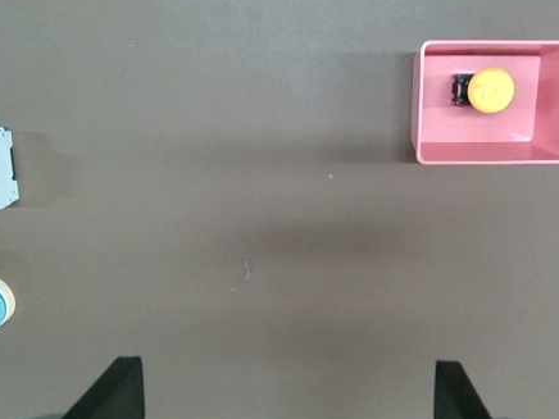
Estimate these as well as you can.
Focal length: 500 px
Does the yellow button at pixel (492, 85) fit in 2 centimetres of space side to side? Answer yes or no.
No.
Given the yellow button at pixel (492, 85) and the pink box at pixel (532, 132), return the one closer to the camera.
The yellow button.
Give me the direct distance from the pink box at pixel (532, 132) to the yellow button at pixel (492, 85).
123 millimetres.
